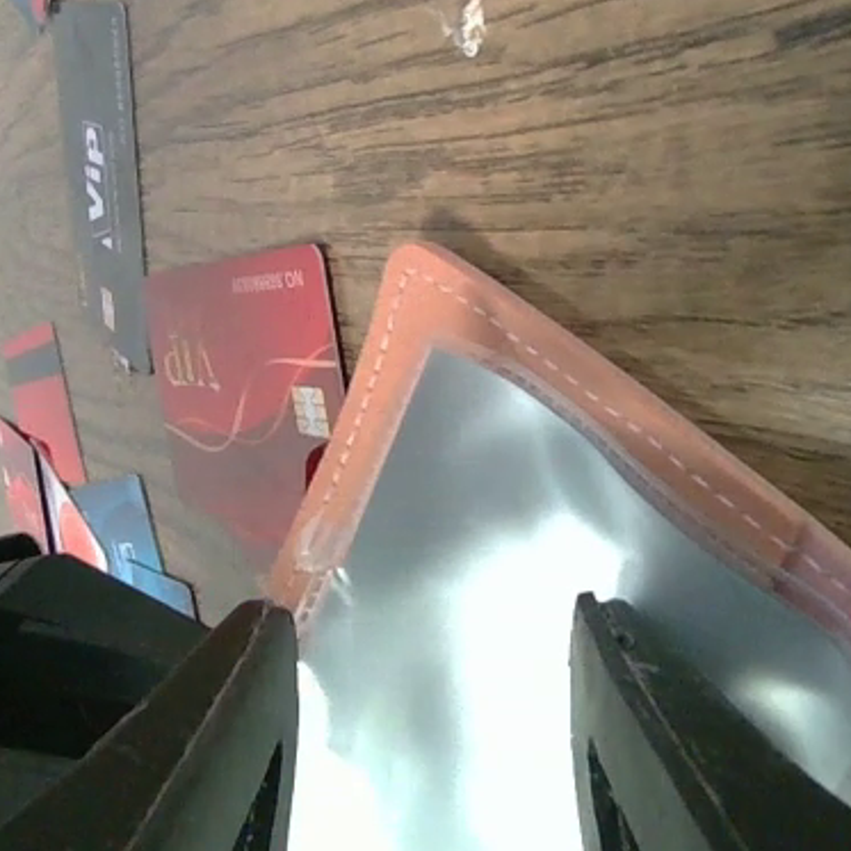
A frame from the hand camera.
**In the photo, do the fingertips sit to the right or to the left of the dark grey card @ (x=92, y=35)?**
right

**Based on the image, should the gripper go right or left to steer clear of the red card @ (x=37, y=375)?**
right

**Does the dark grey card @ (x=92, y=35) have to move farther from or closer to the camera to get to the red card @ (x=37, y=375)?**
farther

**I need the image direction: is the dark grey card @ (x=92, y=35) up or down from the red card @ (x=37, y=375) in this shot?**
up

